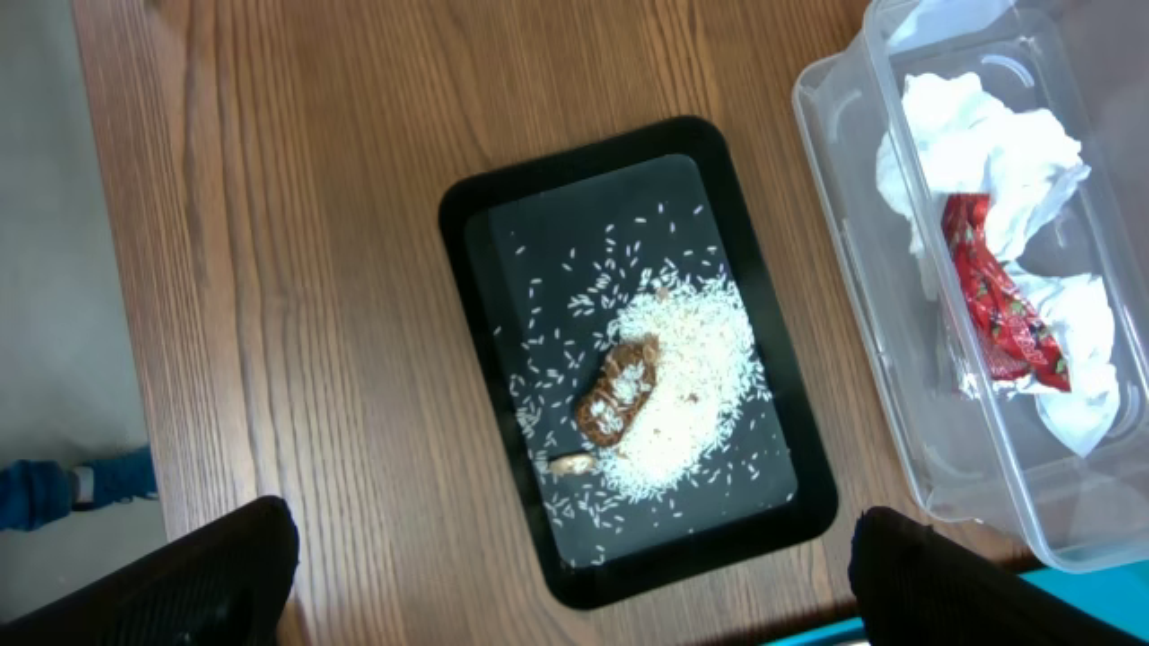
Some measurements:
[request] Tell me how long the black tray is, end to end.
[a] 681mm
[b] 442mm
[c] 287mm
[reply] [c] 287mm
